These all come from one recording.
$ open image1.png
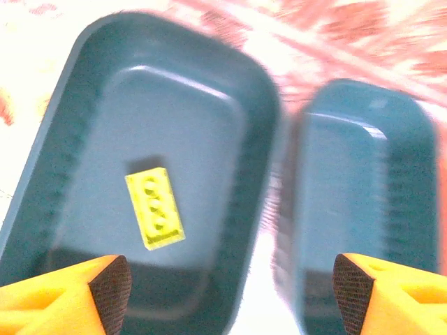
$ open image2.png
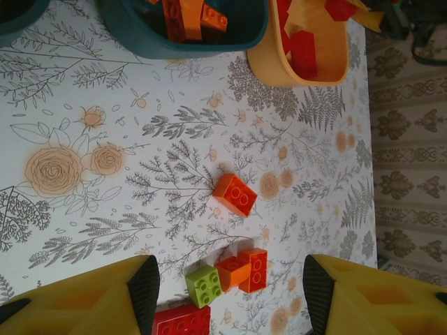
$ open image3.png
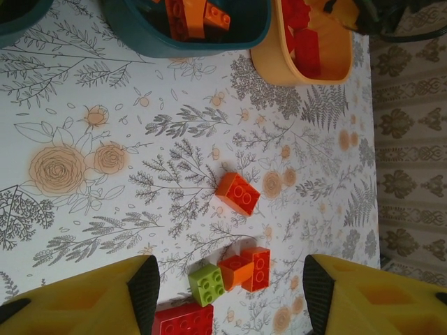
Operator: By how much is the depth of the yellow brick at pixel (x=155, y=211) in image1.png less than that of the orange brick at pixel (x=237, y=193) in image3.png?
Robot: 7.8 cm
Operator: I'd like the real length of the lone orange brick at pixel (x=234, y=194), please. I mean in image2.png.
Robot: 5.3 cm
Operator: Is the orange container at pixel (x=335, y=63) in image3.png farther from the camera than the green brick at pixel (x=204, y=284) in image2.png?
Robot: yes
